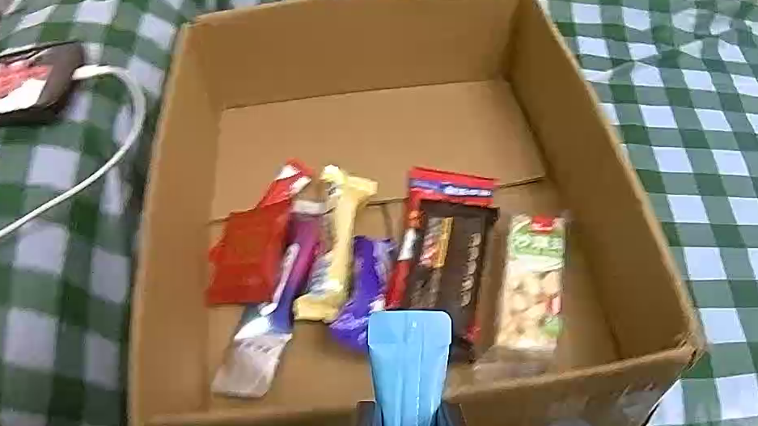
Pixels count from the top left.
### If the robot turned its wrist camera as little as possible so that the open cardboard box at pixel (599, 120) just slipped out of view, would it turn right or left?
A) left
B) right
A

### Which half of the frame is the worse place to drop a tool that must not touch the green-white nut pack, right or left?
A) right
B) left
A

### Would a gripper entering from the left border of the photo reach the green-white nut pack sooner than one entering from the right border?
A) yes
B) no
B

